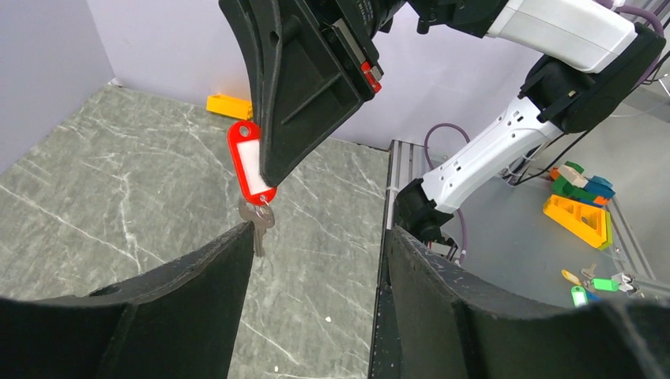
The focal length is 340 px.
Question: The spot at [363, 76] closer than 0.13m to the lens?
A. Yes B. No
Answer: B

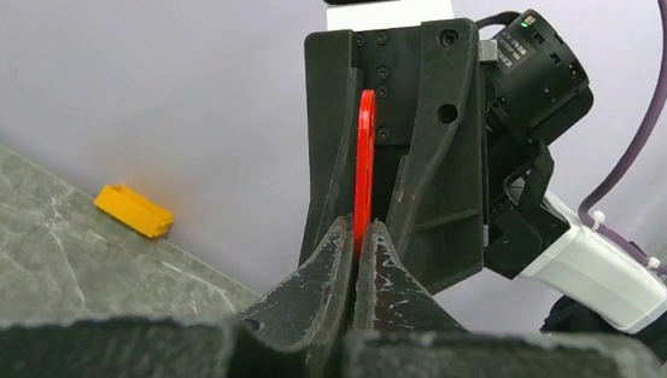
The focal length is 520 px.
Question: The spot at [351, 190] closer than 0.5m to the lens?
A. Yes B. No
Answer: A

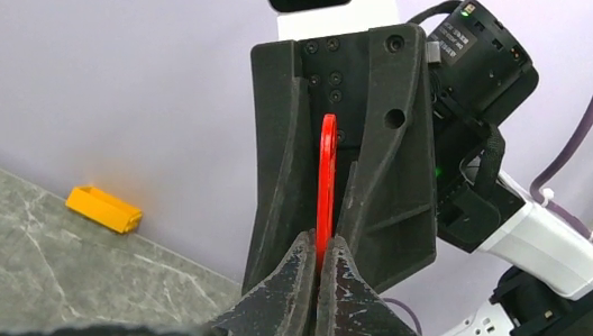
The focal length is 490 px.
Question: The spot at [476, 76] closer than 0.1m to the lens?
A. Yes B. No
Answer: B

